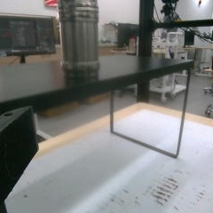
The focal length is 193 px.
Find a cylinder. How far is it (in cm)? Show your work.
Pixel: (79, 40)
Endpoints: (61, 43), (97, 42)
Size in the image = √((97 − 61)² + (43 − 42)²) = 36 px
Physical size ≈ 3.7 cm
Depth = focal length × physical size ÷ size in the image = 193 × 3.7 ÷ 36 = 19.8 cm
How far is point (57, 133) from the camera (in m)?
2.051
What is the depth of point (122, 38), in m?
2.991
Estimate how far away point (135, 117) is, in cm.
67.0
